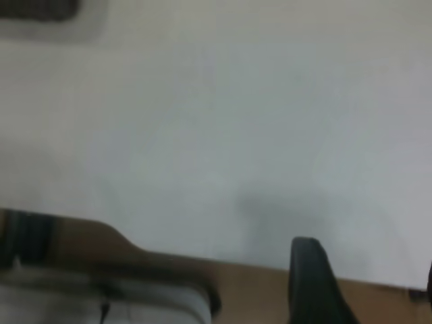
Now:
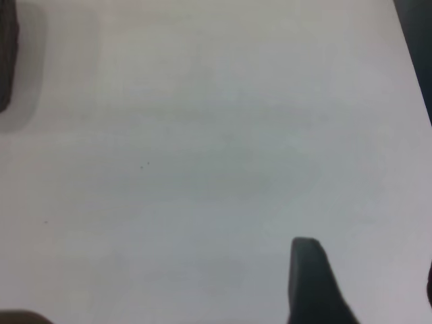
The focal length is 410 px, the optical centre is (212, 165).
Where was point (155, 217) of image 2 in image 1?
[214, 157]
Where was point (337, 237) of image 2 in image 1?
[384, 198]
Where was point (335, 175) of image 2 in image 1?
[398, 136]
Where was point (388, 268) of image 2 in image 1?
[424, 233]
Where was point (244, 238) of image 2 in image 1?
[295, 188]
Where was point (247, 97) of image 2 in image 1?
[325, 34]
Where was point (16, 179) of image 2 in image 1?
[88, 101]
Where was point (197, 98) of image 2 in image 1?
[271, 29]
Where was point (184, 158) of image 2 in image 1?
[248, 99]
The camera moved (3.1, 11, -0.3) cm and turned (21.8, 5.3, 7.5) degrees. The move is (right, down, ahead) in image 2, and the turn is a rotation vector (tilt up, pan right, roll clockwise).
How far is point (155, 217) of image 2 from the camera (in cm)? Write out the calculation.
Same point in image 1: (214, 157)
Lens distortion: small
With the camera's turn undone = (214, 157) rotated by (-21.8, -5.3, -7.5) degrees = (184, 322)
Shift in y = 322 - 217 = 105 px
Pixels from centre = 322 - 165 = 157 px
Depth = (focal length · move down - pixels from centre · move ahead) / shift = (410 · 11 - 157 · (-0.3)) / 105 = (4510 - (-47.1)) / 105 = 4557.1 / 105 = 43.4 cm
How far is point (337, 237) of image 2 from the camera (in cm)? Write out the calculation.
Same point in image 1: (384, 198)
Lens distortion: small
With the camera's turn undone = (384, 198) rotated by (-21.8, -5.3, -7.5) degrees = (369, 340)
Shift in y = 340 - 237 = 103 px
Pixels from centre = 340 - 165 = 175 px
Depth = (focal length · move down - pixels from centre · move ahead) / shift = (410 · 11 - 175 · (-0.3)) / 103 = (4510 - (-52.5)) / 103 = 4562.5 / 103 = 44.3 cm
